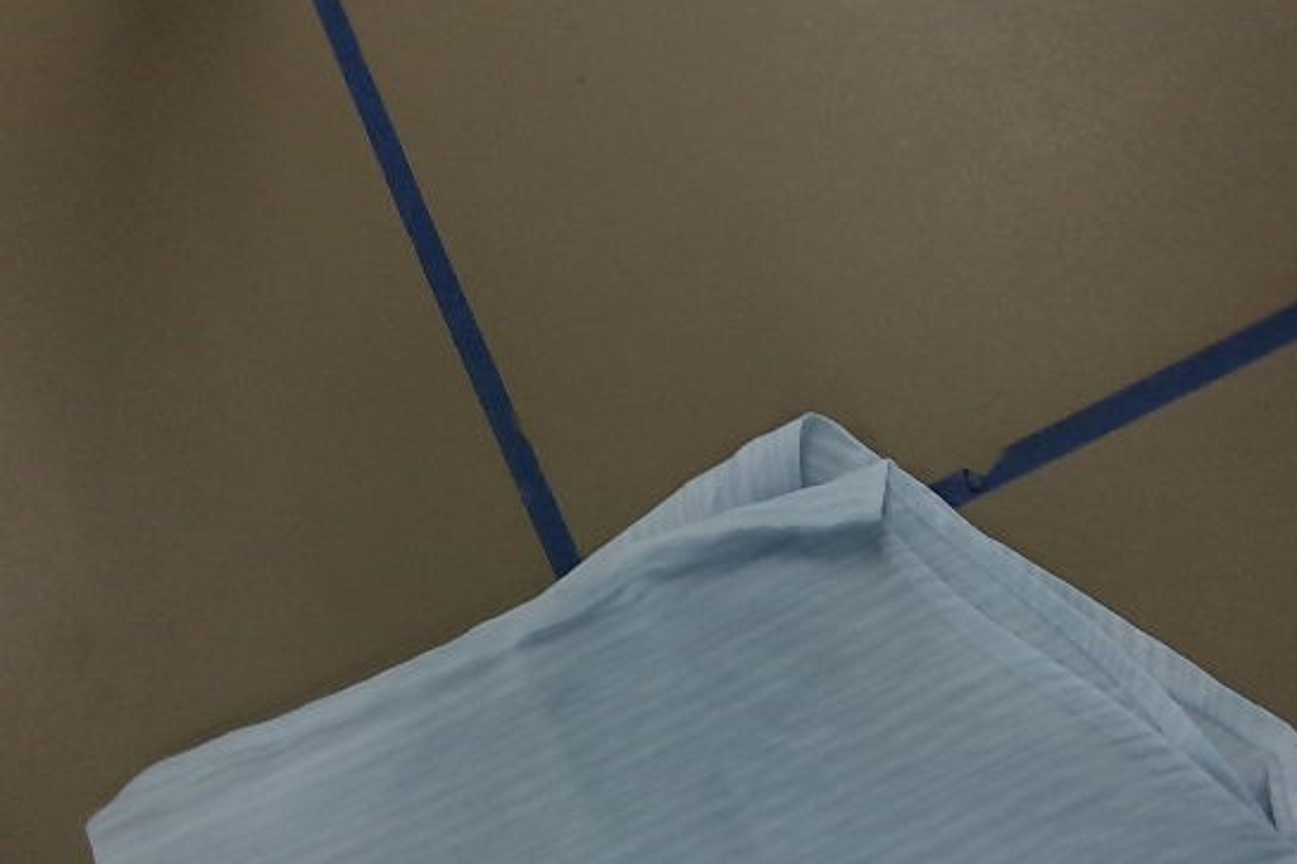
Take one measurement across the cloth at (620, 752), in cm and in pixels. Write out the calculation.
True span ≈ 33.8 cm
Opposite edges: (94, 844), (1177, 655)
Span in pixels = sqrt((1177 - 94)^2 + (844 - 655)^2) = 1099 px
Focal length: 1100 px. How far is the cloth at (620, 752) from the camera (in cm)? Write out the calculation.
Depth = focal length * true span / span in pixels = 1100 * 33.8 / 1099 = 33.8 cm
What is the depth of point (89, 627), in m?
0.37
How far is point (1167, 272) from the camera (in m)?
0.31
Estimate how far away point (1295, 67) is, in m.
0.32
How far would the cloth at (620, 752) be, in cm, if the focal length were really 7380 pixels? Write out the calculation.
Depth = focal length * true span / span in pixels = 7380 * 33.8 / 1099 = 227.0 cm
